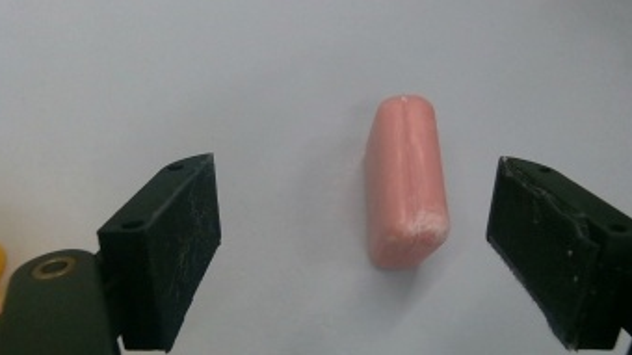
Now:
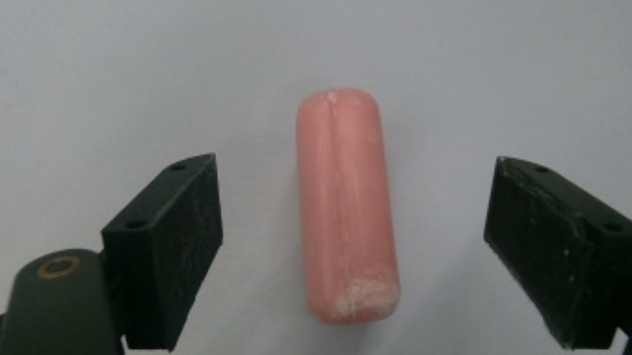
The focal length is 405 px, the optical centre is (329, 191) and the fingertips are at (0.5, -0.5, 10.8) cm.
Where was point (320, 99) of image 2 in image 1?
[396, 99]
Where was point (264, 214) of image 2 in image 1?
[336, 194]
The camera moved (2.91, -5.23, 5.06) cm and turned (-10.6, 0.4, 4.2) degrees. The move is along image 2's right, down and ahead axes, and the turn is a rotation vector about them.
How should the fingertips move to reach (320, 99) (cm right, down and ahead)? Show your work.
Same point in image 1: (396, 99)
Lens distortion: small
Corrected for the turn = (396, 99) rotated by (10.6, -0.4, -4.2) degrees = (387, 11)
Disparity in y = 11 − 99 = -88 px
Pixels from centre = 11 − 191 = -180 px
Depth = (focal length × move down − pixels from centre × move ahead) ÷ disparity = (405 × (-5.23) − (-180) × 5.06) ÷ (-88) = (-2118.15 − (-910.8)) ÷ (-88) = -1207.35 ÷ (-88) = 13.7 cm
Right of the camera = (x − centre x) × depth ÷ focal length = (320 − 329) × 13.7 ÷ 405 = -0.3 cm
Down from the camera = (y − centre y) × depth ÷ focal length = (99 − 191) × 13.7 ÷ 405 = -3.1 cm
Offset = (right, down, depth) − fingertips = (-0.3, -3.1, 13.7) − (0.5, -0.5, 10.8) = (-0.8, -2.6, 2.9) cm
Is that point where the fingertips would close? no
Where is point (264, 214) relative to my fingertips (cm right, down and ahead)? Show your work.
Same point in image 1: (336, 194)
Lens distortion: small
Corrected for the turn = (336, 194) rotated by (10.6, -0.4, -4.2) degrees = (331, 118)
Disparity in y = 118 − 214 = -96 px
Pixels from centre = 118 − 191 = -73 px
Depth = (focal length × move down − pixels from centre × move ahead) ÷ disparity = (405 × (-5.23) − (-73) × 5.06) ÷ (-96) = (-2118.15 − (-369.38)) ÷ (-96) = -1748.77 ÷ (-96) = 18.2 cm
Right of the camera = (x − centre x) × depth ÷ focal length = (264 − 329) × 18.2 ÷ 405 = -2.9 cm
Down from the camera = (y − centre y) × depth ÷ focal length = (214 − 191) × 18.2 ÷ 405 = 1.0 cm
Offset = (right, down, depth) − fingertips = (-2.9, 1.0, 18.2) − (0.5, -0.5, 10.8) = (-3.4, 1.5, 7.4) cm
Is that point where the fingertips would close? no
